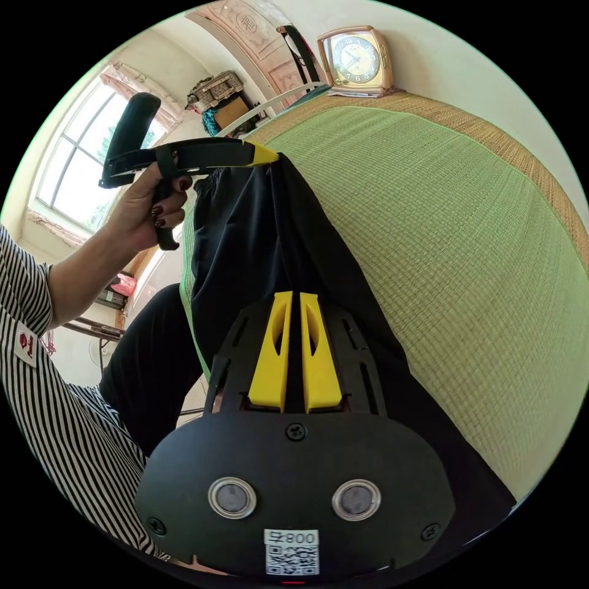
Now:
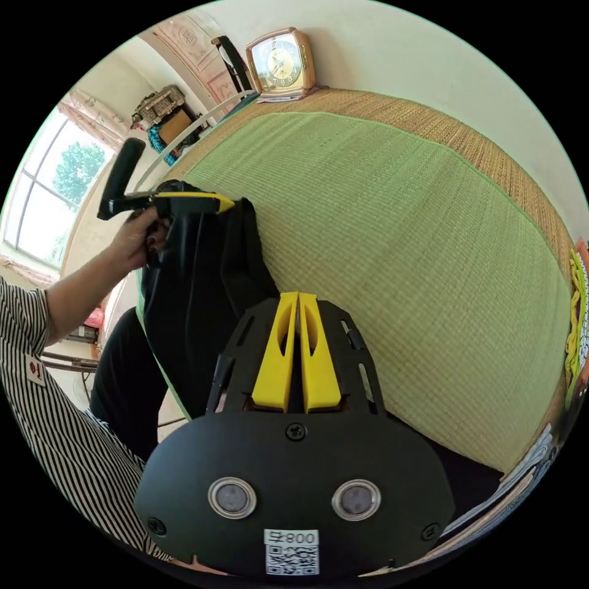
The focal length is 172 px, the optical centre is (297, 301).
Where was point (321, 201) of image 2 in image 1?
[435, 204]
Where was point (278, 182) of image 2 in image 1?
[379, 172]
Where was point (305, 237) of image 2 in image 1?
[423, 240]
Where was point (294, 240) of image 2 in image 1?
[410, 240]
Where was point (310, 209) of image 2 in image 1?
[424, 210]
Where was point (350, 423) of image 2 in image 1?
on the gripper
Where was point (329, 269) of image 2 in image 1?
[451, 284]
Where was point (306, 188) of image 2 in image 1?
[415, 186]
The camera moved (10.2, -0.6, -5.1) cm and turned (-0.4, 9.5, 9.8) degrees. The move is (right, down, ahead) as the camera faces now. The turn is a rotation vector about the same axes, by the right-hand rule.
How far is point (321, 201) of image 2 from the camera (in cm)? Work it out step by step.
Match in image 1: (435, 204)
Lens distortion: too large to triangulate
Depth ≈ 25.9 cm
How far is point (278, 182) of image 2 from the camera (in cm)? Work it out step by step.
Match in image 1: (379, 172)
Lens distortion: too large to triangulate
Depth ≈ 30.0 cm
